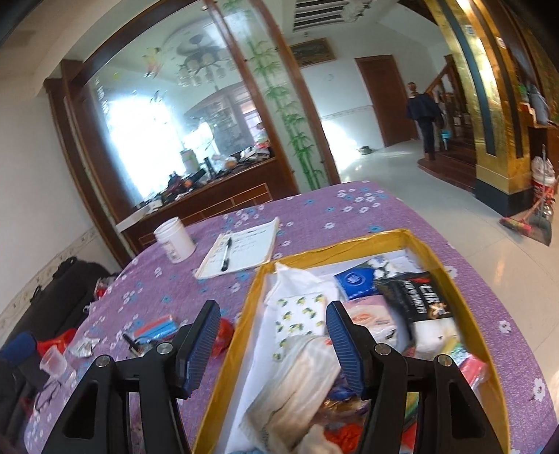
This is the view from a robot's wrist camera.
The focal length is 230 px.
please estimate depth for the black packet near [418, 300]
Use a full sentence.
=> From the look of it, the black packet near [418, 300] is 166 mm from the camera.
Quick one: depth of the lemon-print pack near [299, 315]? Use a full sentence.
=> Looking through the camera, the lemon-print pack near [299, 315] is about 214 mm away.
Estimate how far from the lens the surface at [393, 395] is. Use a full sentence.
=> The surface at [393, 395] has a depth from the camera of 46 mm.
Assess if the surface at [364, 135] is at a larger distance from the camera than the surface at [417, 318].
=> yes
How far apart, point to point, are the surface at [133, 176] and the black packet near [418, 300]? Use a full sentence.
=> The Euclidean distance from the surface at [133, 176] to the black packet near [418, 300] measures 1801 mm.
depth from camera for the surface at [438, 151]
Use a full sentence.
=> The z-distance from the camera to the surface at [438, 151] is 2421 mm.
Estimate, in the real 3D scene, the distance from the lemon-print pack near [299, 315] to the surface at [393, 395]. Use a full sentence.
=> The vector from the lemon-print pack near [299, 315] to the surface at [393, 395] has a length of 173 mm.
